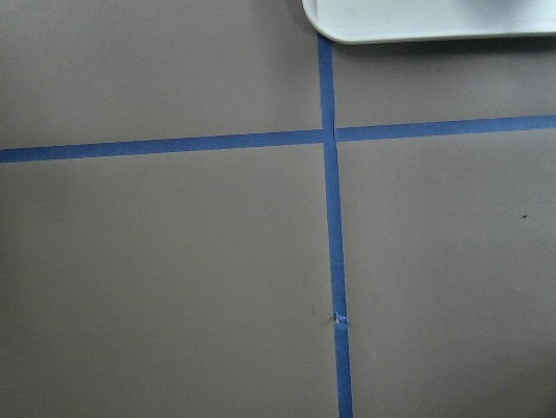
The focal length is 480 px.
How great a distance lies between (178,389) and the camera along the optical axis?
0.352 meters

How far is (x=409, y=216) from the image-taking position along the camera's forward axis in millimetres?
354

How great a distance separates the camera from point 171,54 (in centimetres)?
35.0

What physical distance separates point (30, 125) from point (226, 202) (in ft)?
0.507

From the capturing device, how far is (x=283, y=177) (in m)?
0.352

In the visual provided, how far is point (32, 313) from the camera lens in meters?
0.349

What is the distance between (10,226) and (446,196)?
1.044 ft

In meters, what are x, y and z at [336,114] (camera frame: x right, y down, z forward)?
(0.042, -0.069, 0.352)

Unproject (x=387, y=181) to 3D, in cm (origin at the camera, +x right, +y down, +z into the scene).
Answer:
(7.9, -2.0, 35.4)

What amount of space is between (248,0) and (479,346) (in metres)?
0.301

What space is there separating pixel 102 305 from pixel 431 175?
10.13 inches

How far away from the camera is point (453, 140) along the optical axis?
354 mm

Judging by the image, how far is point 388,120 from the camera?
13.90 inches

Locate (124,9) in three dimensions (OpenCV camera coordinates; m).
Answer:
(-0.112, -0.145, 0.349)

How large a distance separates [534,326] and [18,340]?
377 mm

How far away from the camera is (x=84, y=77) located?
1.145 feet

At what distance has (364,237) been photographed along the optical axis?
35.4 cm

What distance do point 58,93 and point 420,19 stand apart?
266 mm
